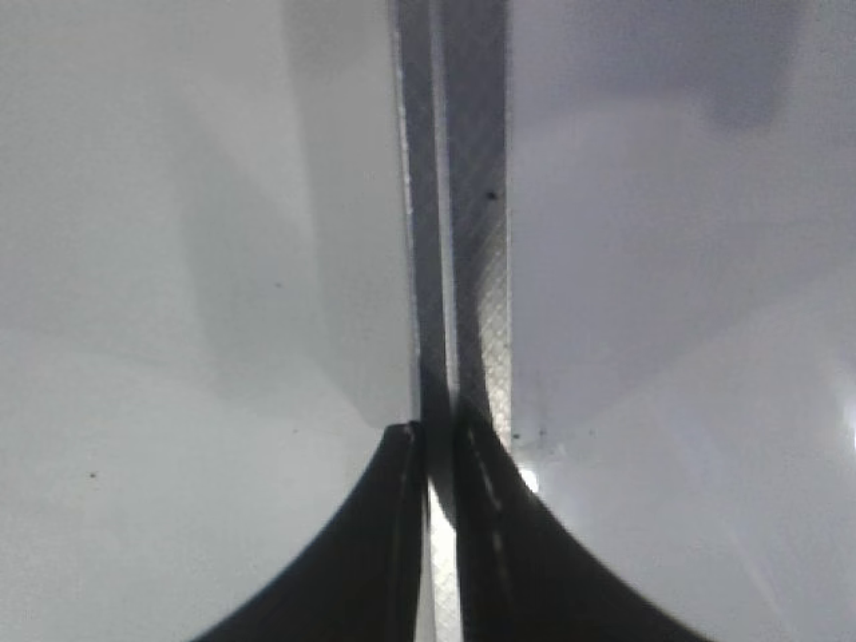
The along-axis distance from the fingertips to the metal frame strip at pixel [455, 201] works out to 0.5 in.
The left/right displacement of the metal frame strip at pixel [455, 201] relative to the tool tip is 0.1 in right.
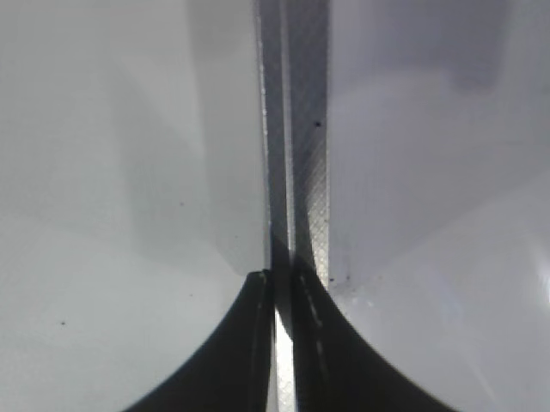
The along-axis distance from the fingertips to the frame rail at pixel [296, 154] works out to 0.5 in.
